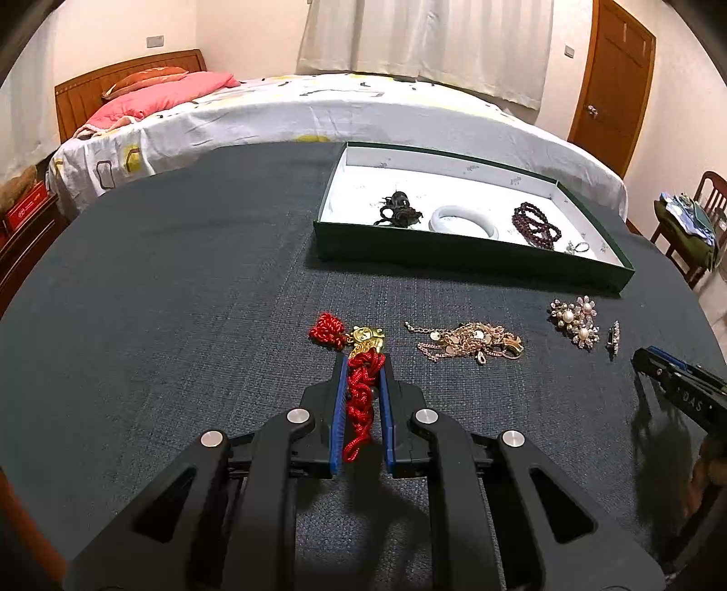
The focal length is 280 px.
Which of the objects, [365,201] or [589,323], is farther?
[365,201]

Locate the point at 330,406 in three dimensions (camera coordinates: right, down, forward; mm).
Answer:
(-11, 36, 85)

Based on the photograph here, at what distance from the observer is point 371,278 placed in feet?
0.665

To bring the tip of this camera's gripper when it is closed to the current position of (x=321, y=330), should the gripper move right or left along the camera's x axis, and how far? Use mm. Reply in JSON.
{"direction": "left", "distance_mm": 25}

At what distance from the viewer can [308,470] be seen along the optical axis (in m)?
0.063

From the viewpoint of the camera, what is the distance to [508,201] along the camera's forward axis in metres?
0.319

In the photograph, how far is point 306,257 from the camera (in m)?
0.214

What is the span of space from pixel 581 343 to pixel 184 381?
27.6 centimetres

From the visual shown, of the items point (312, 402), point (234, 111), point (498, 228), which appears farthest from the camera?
point (234, 111)

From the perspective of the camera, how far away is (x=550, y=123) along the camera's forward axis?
4.818 feet

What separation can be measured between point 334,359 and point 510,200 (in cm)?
31.5

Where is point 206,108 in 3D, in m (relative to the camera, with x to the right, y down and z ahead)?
(-0.384, -0.455, 0.494)

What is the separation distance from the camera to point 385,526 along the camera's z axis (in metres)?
0.094

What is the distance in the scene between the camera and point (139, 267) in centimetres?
19.6

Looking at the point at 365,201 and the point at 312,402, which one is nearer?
the point at 312,402

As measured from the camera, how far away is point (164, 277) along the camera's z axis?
0.190 meters

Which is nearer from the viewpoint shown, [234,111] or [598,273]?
[598,273]

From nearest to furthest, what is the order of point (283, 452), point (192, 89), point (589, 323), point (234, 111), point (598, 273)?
point (283, 452) < point (589, 323) < point (598, 273) < point (234, 111) < point (192, 89)

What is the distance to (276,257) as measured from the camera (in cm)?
21.3

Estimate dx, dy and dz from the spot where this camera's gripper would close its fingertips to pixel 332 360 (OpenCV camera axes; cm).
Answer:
(-1.7, 0.2, 2.4)

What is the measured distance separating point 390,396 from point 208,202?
29.6cm

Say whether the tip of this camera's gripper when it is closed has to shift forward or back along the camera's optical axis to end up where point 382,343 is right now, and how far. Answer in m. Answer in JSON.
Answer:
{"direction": "forward", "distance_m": 0.032}

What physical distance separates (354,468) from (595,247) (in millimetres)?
356

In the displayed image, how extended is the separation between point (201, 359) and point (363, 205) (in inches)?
8.05

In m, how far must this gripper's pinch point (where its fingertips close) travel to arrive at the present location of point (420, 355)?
0.045

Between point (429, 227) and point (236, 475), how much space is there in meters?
0.242

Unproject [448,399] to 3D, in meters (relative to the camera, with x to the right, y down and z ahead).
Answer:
(0.046, 0.058, 0.142)
